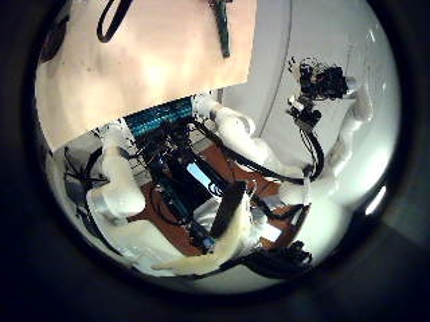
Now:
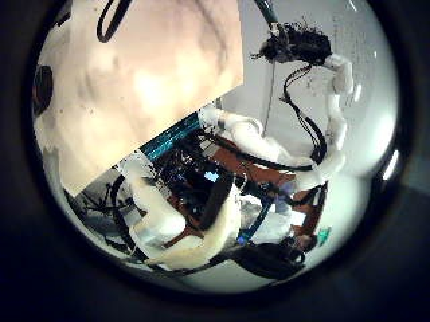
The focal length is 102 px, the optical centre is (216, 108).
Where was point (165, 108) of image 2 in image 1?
[159, 84]
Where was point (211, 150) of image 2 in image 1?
[201, 146]
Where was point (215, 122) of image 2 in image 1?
[207, 112]
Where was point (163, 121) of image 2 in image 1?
[154, 97]
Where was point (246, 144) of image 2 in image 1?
[234, 140]
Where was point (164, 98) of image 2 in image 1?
[160, 74]
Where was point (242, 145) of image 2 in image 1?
[230, 141]
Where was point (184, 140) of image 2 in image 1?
[173, 124]
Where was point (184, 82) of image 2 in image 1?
[184, 64]
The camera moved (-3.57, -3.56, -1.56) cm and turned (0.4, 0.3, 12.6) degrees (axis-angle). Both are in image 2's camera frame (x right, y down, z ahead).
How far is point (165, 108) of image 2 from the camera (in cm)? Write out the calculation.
Same point in image 1: (159, 84)
Lens distortion: too large to triangulate
Estimated depth: about 34.7 cm
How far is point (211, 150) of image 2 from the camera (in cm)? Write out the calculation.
Same point in image 1: (201, 146)
Lens distortion: small
Corrected for the turn = (201, 146) rotated by (-0.4, -0.3, -12.6) degrees = (209, 149)
Parallax in x = 209 - 211 = -2 px, too small to triangulate
Estimated depth: about 179.4 cm
